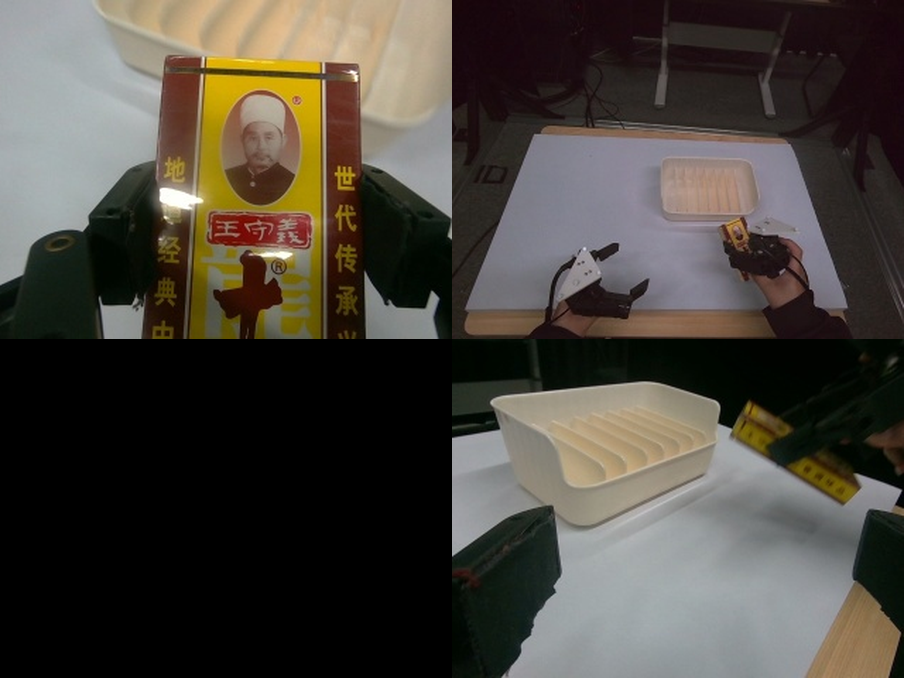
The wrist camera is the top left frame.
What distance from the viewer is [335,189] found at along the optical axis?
0.249 ft

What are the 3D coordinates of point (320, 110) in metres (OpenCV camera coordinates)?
(0.024, -0.015, 0.080)

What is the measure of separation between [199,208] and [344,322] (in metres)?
0.043

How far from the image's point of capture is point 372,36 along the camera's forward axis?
0.264 metres

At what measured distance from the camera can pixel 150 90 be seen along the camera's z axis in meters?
0.237

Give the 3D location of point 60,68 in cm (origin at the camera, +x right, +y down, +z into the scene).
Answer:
(-13.5, -8.2, 24.6)

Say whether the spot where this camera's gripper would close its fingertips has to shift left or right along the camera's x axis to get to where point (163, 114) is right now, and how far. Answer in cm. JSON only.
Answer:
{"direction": "left", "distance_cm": 2.3}

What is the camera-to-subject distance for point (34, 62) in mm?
248

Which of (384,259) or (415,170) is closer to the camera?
(384,259)

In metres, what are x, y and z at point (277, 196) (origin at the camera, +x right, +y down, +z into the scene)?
(0.013, 0.007, 0.075)

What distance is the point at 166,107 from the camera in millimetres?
79

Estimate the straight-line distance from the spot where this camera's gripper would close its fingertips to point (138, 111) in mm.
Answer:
144

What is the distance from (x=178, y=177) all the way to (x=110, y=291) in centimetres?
2.9

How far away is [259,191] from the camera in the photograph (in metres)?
0.075

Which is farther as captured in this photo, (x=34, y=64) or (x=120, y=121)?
(x=34, y=64)

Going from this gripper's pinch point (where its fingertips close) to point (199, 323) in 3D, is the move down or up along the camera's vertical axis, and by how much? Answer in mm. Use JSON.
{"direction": "down", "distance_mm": 29}

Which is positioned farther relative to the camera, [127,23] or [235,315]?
[127,23]

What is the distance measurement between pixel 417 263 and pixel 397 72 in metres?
0.231

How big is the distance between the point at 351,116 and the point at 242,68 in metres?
0.031

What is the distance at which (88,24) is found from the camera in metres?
0.272

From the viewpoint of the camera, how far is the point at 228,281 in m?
0.071

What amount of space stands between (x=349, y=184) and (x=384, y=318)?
0.427ft

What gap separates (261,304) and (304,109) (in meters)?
0.049

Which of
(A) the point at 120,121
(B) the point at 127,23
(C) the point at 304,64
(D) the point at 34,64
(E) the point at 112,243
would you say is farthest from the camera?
(D) the point at 34,64

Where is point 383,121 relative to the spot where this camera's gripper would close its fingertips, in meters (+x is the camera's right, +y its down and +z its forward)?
(0.077, -0.033, 0.053)

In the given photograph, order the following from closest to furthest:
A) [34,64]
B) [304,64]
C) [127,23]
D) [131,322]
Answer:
[304,64] < [131,322] < [127,23] < [34,64]

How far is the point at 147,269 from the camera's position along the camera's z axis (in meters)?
0.071
